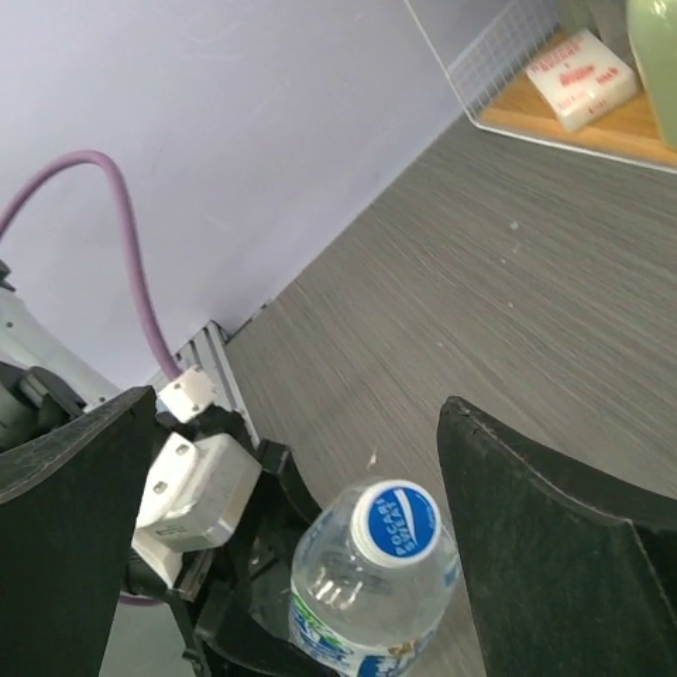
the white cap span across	3.3 centimeters.
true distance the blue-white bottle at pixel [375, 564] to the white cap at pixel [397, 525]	1.6 centimeters.
